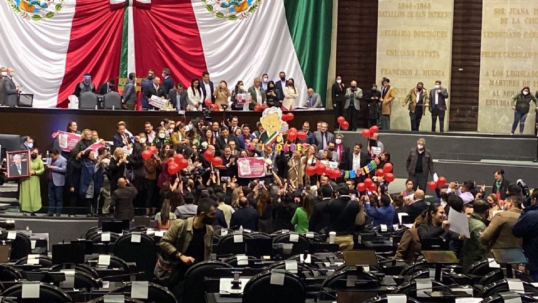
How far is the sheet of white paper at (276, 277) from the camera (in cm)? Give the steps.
Edges: (277, 269), (277, 285)
Actual size ≈ 13.7 cm
Size in pixels = 285 - 269 = 16 px
Focal length ≈ 980 px
Distance = focal length * actual size / size in pixels = 980 * 13.7 / 16 = 839.1 cm
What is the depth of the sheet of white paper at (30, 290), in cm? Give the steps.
Edges: (21, 290), (39, 290)
Actual size ≈ 14.5 cm
Size in pixels = 39 - 21 = 18 px
Distance = focal length * actual size / size in pixels = 980 * 14.5 / 18 = 789.4 cm
